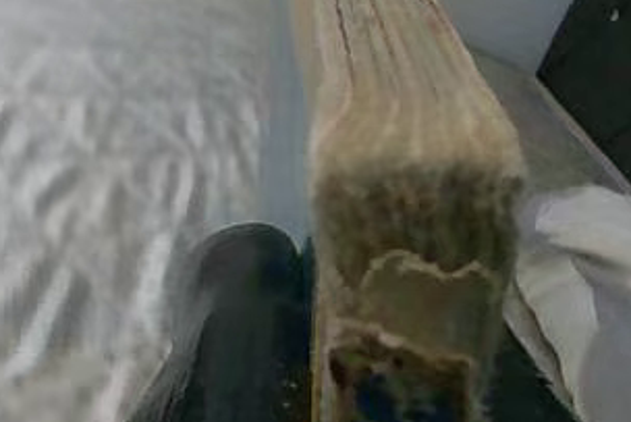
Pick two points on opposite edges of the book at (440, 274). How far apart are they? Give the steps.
Real size ≈ 1.4 cm
Edge pixels: (316, 281), (511, 271)
Size in the image = √((511 - 316)² + (281 - 271)²) = 195 px
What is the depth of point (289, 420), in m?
0.07
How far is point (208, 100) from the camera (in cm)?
80.5
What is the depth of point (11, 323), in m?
0.44
